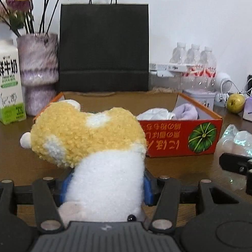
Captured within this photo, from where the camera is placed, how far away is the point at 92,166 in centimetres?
11.6

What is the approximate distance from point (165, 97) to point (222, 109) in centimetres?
27.7

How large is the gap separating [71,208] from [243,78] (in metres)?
0.911

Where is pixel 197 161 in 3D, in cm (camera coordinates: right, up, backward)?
(12.6, -6.2, -31.3)

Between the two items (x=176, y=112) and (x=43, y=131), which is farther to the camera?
(x=176, y=112)

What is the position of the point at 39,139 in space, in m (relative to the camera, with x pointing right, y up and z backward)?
(-0.068, -0.011, -0.138)

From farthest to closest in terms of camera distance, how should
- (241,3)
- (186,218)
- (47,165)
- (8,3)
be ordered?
1. (241,3)
2. (8,3)
3. (47,165)
4. (186,218)

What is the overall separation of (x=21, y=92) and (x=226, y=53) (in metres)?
0.781

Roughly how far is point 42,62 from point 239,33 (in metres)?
0.800

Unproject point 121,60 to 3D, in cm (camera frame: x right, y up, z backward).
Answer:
(-1.1, 18.2, -50.9)

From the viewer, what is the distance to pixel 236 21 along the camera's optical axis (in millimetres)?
638

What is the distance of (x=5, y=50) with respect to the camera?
395 mm

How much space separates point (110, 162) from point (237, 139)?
14.3 cm

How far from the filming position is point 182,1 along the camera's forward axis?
578 millimetres

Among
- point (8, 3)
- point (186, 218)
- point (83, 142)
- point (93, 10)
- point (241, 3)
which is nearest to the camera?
point (83, 142)

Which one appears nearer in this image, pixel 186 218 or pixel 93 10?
pixel 186 218

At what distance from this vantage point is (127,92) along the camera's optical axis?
1.649 feet

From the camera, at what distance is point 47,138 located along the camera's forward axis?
0.442 feet

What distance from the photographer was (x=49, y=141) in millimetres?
134

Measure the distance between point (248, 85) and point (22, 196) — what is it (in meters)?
0.941

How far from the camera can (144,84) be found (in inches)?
21.30

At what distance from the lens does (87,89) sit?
1.700 ft

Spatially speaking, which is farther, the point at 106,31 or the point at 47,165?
the point at 106,31
